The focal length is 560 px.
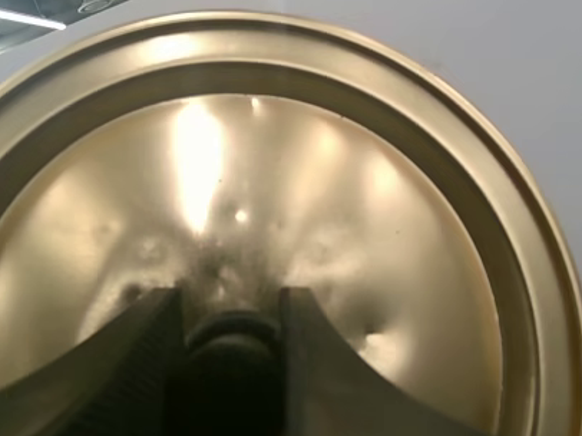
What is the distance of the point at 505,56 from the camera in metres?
0.34

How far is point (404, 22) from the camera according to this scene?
1.114 ft

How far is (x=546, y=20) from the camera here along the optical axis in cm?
33.6

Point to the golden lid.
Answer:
(224, 174)

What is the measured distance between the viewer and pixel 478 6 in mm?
339

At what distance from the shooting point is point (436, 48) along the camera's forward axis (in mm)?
337

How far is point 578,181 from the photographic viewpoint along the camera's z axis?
1.077ft

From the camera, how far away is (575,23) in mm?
335
